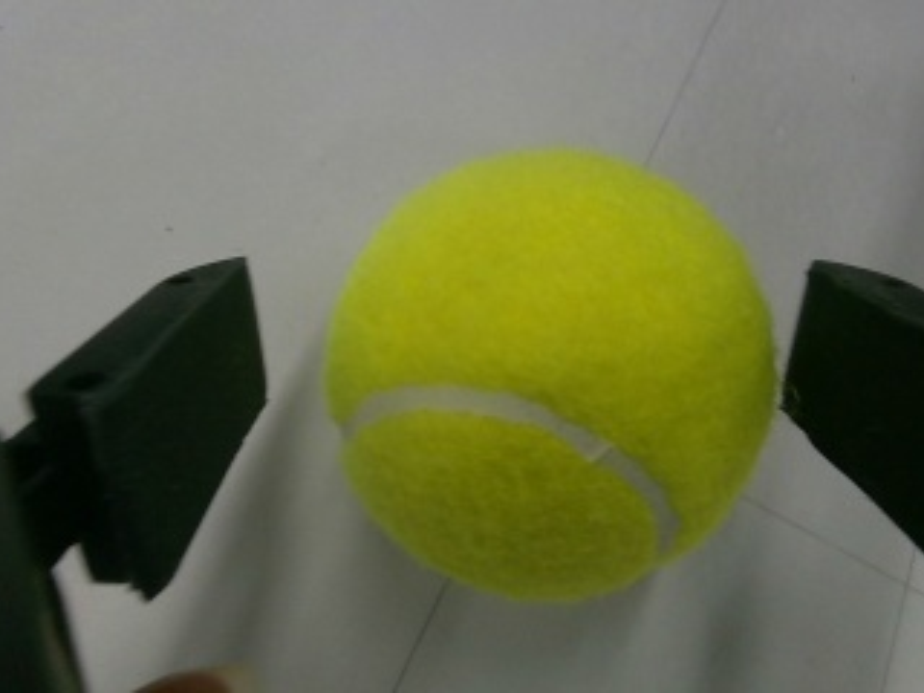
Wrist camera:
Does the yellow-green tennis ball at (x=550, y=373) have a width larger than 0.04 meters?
yes
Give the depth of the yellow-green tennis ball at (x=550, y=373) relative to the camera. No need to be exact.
7 centimeters
